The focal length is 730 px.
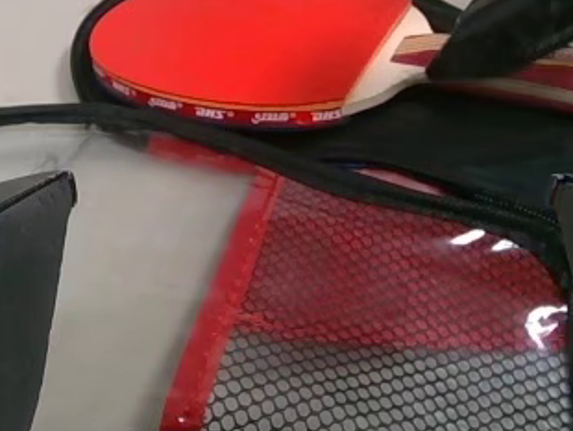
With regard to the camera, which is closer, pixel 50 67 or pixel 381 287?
pixel 381 287

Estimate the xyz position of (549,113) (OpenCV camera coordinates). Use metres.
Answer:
(0.108, -0.042, 0.297)

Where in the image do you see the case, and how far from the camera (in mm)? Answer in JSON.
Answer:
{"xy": [403, 335], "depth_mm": 225}

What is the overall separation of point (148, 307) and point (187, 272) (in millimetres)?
19

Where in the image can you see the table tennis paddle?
[246, 49]

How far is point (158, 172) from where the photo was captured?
29.9 cm

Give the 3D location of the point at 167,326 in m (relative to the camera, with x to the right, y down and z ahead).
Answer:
(-0.039, 0.036, 0.247)

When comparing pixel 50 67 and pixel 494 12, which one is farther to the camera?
pixel 50 67

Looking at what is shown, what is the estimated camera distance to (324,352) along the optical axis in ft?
0.720

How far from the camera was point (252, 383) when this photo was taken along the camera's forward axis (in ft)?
0.688

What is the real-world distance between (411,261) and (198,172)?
0.098 meters

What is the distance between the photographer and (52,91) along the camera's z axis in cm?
35.5

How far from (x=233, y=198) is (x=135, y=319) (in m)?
0.062

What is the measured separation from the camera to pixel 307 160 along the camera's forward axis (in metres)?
0.278

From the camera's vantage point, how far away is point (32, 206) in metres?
0.088

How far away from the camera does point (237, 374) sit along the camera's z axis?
0.690 ft

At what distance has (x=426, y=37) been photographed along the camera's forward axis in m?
0.324

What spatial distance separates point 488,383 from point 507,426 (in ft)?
0.043
